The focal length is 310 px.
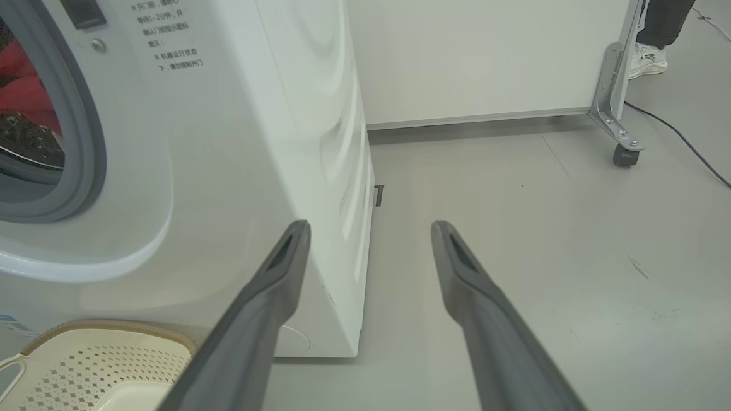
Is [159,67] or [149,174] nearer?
[159,67]

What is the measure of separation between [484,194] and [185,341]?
595 mm

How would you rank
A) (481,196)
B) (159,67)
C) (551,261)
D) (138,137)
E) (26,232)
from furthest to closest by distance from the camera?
(481,196), (551,261), (26,232), (138,137), (159,67)

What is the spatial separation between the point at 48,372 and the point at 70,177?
0.308m

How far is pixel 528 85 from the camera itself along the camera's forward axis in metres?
0.741

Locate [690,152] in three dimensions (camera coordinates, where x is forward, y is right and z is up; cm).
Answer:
(68.0, 71.9, 11.7)

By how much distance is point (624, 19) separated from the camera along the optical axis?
2.149ft

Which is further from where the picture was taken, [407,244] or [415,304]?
[407,244]

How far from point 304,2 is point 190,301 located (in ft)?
1.099

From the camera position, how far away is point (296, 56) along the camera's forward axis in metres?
0.274

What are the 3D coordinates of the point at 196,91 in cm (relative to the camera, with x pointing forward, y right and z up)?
(18.8, -10.3, 6.9)

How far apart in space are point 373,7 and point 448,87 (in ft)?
0.794

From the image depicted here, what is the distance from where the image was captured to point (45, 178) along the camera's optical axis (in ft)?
1.062

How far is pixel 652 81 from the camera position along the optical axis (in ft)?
3.276

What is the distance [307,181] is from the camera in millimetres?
273

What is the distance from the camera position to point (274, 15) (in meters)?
0.231

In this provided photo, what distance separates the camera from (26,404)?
1.083 feet

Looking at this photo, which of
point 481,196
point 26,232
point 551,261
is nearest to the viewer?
point 26,232

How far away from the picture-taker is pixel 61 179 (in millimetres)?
253

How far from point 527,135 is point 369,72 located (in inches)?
17.44

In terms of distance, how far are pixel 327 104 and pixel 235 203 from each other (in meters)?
0.177

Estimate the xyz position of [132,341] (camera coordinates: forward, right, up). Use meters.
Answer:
(0.363, -0.293, -0.171)

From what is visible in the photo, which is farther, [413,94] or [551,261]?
[413,94]
